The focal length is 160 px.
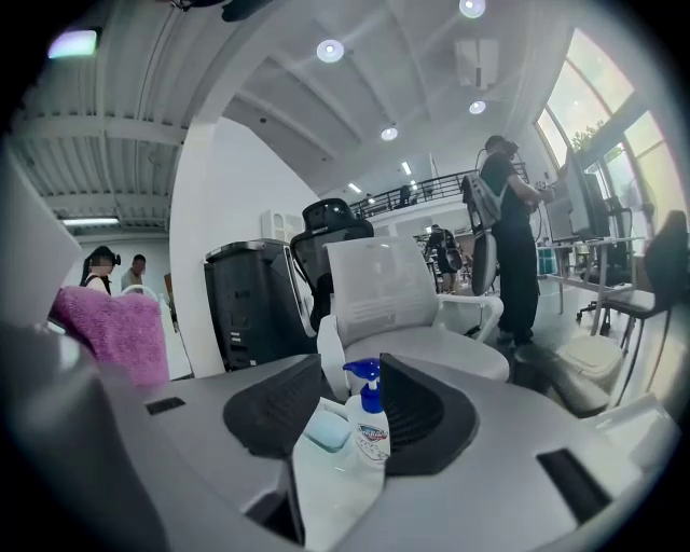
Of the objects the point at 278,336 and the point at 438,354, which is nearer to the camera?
the point at 438,354

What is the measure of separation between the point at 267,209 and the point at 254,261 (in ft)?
6.280

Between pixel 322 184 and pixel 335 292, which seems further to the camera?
pixel 322 184

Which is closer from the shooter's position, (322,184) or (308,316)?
(308,316)

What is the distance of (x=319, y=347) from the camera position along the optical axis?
1.121 ft

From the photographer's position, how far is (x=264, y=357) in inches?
36.04

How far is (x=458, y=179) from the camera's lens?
4.338 m

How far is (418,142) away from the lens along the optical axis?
4684 millimetres

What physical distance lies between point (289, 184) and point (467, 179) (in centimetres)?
305.6

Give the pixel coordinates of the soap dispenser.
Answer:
(371, 428)

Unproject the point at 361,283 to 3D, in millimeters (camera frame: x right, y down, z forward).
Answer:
(66, 36, 686)

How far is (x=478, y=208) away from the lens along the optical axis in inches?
33.13

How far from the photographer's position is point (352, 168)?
18.949 feet

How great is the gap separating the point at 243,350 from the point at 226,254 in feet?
2.139

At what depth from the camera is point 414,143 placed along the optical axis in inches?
187.21

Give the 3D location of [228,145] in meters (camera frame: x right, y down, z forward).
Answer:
(-1.807, -1.982, 1.765)

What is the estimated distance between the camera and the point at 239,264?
934mm

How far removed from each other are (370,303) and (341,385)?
1.228ft
